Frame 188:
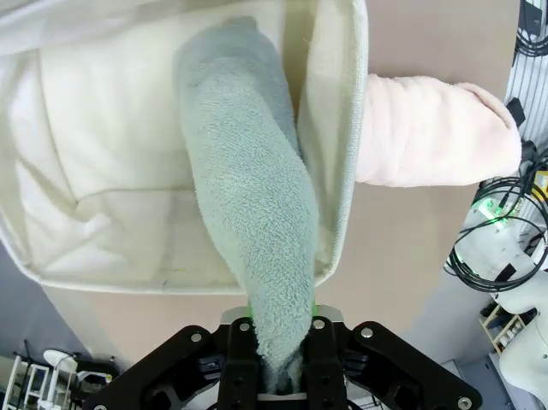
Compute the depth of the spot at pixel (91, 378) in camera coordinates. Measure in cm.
202.6 cm
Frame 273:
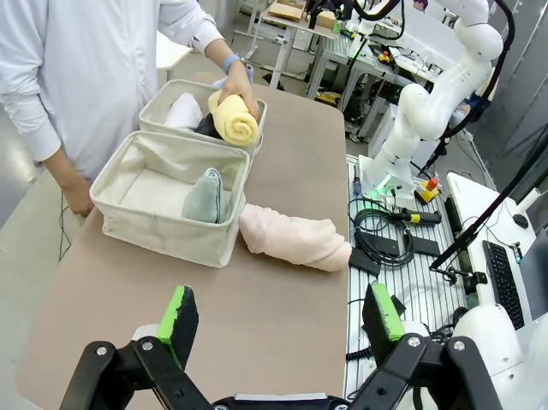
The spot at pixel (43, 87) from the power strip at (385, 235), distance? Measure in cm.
106.9 cm
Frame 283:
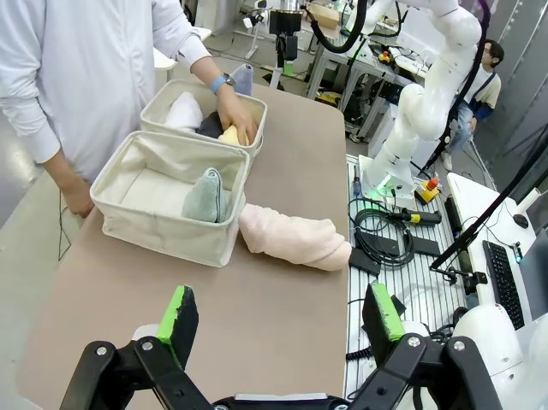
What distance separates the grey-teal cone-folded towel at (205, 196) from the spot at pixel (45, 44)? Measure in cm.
47.9 cm
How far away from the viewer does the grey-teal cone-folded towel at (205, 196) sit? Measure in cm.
49.8 cm
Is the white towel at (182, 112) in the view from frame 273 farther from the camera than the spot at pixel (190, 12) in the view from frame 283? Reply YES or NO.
NO
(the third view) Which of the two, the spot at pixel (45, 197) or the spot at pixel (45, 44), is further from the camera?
the spot at pixel (45, 197)
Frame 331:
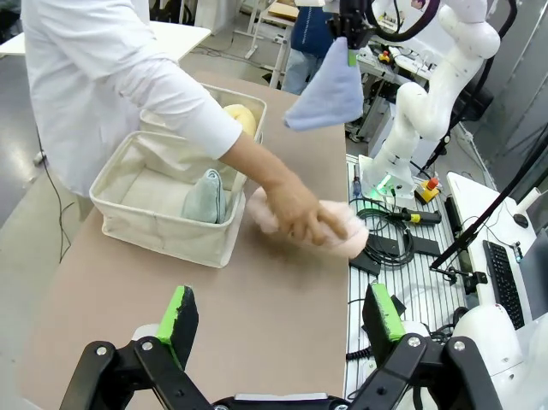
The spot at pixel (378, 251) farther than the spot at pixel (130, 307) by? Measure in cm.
39.9 cm
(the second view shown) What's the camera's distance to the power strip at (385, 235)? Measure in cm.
98.2 cm
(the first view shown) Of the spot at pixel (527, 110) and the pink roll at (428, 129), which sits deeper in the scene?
the spot at pixel (527, 110)
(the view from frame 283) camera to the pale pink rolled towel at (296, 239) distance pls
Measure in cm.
60.0 cm
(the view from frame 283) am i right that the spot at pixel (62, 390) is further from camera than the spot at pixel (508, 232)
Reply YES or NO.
NO
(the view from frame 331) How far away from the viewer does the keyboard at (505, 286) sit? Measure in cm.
84.3 cm
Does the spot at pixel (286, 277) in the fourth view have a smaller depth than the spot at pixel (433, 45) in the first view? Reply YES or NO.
NO
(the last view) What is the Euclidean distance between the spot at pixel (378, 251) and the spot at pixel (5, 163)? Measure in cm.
240.2 cm
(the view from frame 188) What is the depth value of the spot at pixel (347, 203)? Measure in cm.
19.3 cm
